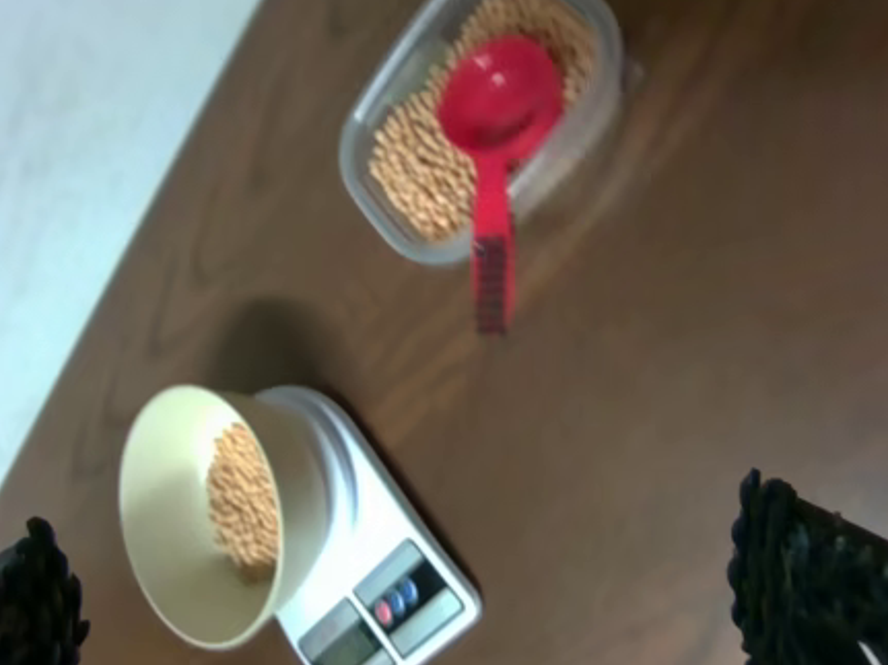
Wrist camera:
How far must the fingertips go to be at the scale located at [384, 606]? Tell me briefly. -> About 37.8 cm.
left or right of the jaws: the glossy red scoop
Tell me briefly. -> Easy: right.
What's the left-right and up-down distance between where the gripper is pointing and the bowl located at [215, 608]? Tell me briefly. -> I'd say 11.6 cm left and 29.5 cm down.
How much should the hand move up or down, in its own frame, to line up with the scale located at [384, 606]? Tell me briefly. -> It's 28.0 cm down.
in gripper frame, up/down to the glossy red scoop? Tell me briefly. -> Go 3.0 cm up.
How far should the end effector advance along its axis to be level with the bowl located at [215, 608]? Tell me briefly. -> Still 26.5 cm.
